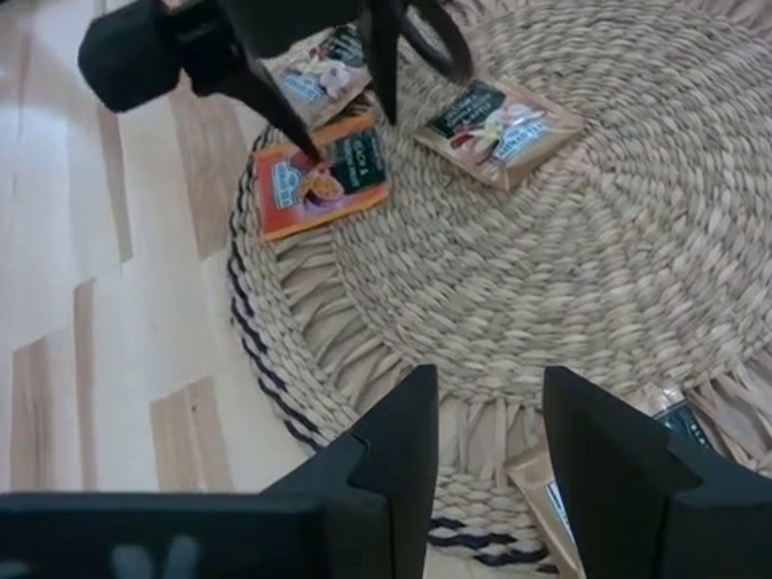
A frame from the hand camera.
Operator: How far across, left or right, is the orange tea sachet at <312, 193> from the jaws? Roughly is fine.
Robot: 0.08 meters to the left
Operator: Work out how far the orange tea sachet at <312, 193> is from the camera's viewpoint. Roughly is fine.
Robot: about 0.29 meters
